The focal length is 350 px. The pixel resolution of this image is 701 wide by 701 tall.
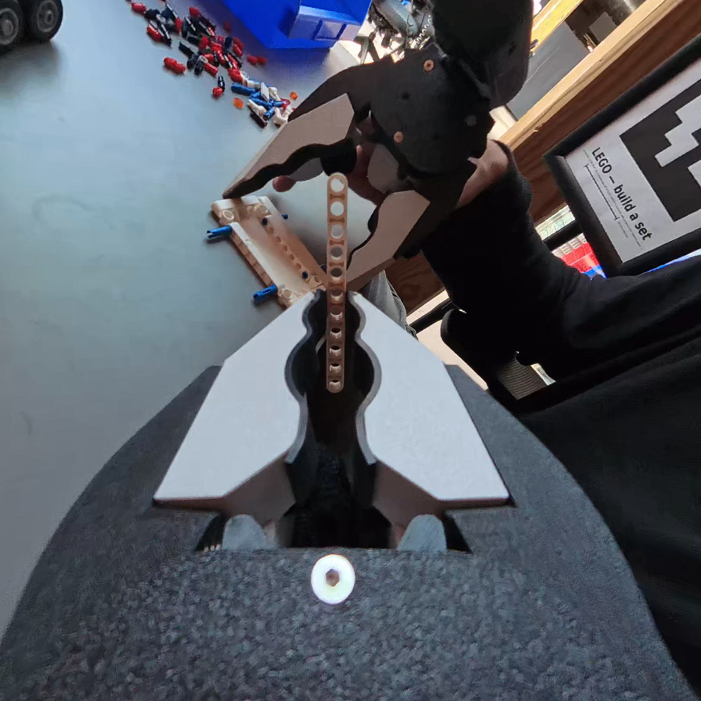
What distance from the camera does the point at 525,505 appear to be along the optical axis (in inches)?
2.59

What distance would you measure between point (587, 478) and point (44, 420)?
0.349m

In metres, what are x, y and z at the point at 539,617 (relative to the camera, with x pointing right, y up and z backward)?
(0.025, -0.035, -0.049)

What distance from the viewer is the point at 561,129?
0.641 m

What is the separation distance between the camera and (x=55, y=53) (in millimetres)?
199

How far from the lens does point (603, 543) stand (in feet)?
0.200

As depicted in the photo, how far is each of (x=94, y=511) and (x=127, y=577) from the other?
0.050ft

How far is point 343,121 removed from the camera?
20.9cm

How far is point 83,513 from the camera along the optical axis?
6.1 centimetres

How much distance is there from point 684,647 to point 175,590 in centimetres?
29.0

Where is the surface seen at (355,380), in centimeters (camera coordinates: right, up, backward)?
(0.1, -0.9, -11.3)

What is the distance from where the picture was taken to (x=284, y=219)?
254 millimetres

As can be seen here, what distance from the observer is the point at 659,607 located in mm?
223

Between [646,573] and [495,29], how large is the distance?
0.310 meters

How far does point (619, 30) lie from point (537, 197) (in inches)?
11.26

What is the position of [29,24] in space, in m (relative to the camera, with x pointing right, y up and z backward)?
(-0.181, 0.185, -0.182)

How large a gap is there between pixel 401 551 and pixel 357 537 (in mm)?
140

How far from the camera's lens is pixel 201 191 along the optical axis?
0.226 metres
